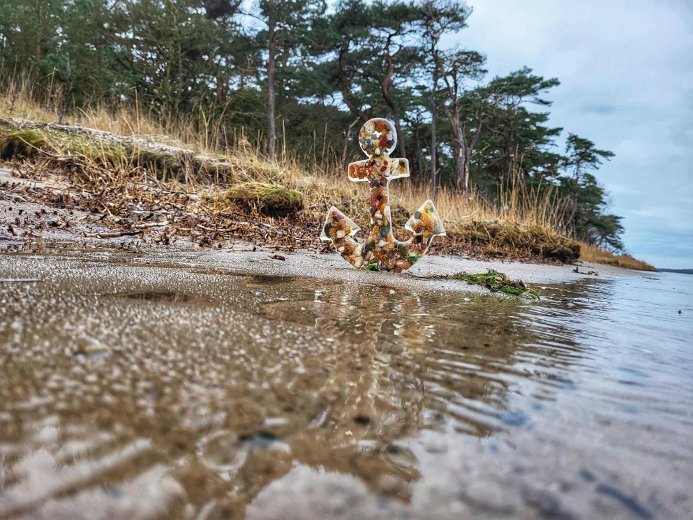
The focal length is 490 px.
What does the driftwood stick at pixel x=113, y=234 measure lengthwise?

~19 centimeters.

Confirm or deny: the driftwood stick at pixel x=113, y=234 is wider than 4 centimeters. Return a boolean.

False

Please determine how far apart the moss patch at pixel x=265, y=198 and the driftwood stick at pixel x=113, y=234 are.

~108 centimeters.

